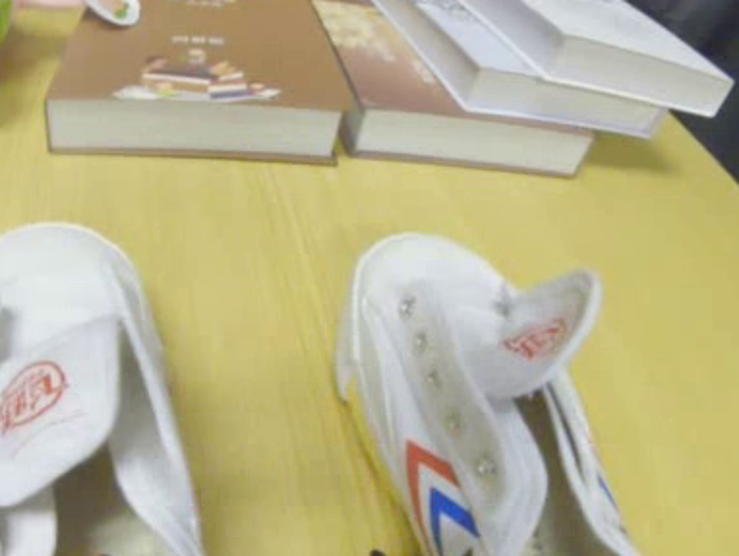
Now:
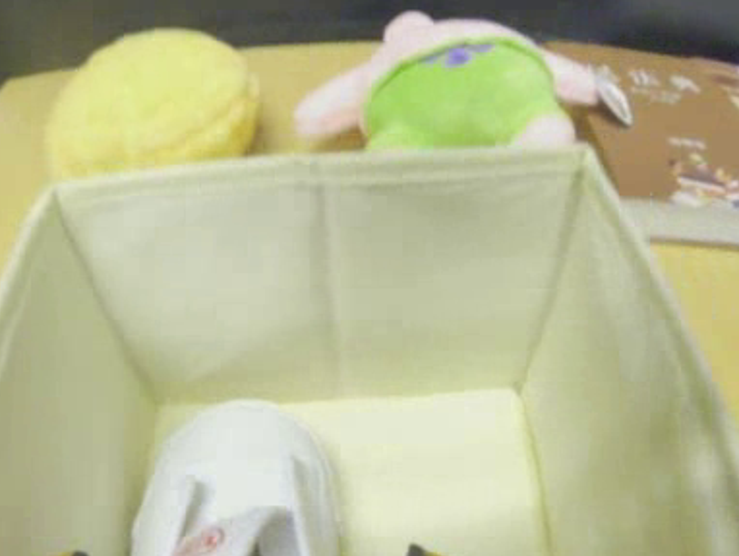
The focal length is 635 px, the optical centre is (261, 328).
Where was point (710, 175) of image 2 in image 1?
[203, 69]
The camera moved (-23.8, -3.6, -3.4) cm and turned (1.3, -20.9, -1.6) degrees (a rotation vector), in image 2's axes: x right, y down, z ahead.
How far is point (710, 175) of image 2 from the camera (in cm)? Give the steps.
Same point in image 1: (203, 69)
Lens distortion: too large to triangulate
Estimated depth ≈ 37.4 cm
